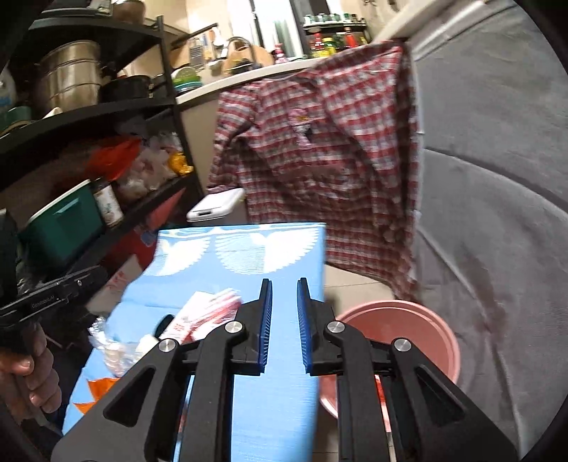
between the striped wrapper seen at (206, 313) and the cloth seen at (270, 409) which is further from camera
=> striped wrapper
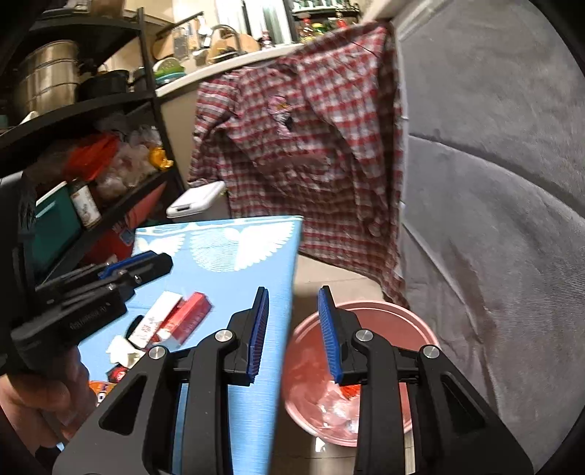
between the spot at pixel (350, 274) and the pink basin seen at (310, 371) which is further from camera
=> spot at pixel (350, 274)
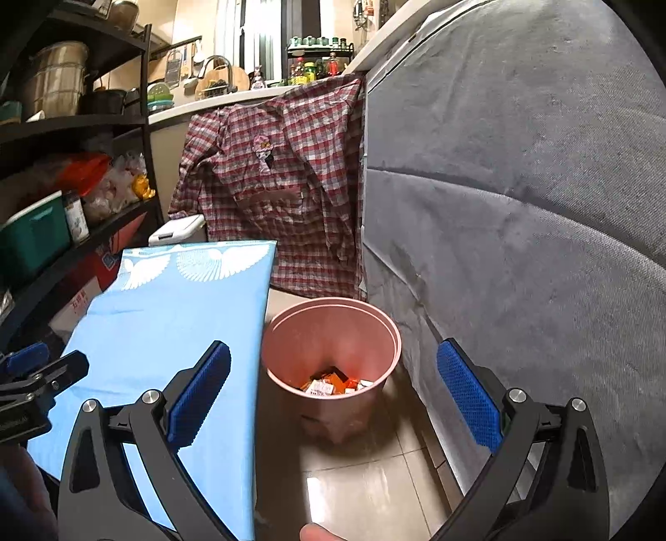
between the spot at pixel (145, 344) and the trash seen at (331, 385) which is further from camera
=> trash seen at (331, 385)
